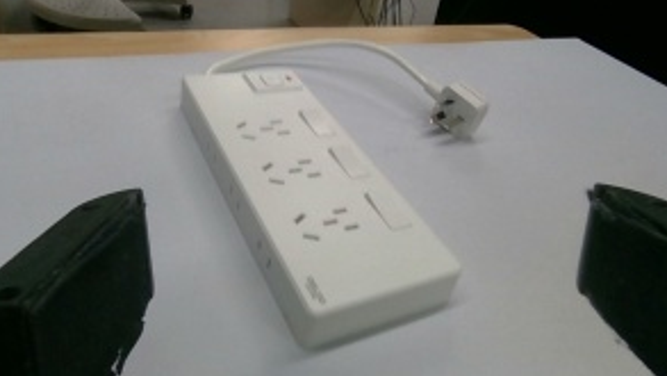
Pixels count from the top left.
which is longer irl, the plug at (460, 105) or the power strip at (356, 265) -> the power strip
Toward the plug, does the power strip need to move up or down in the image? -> up
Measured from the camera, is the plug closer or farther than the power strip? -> farther
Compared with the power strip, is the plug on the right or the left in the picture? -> right
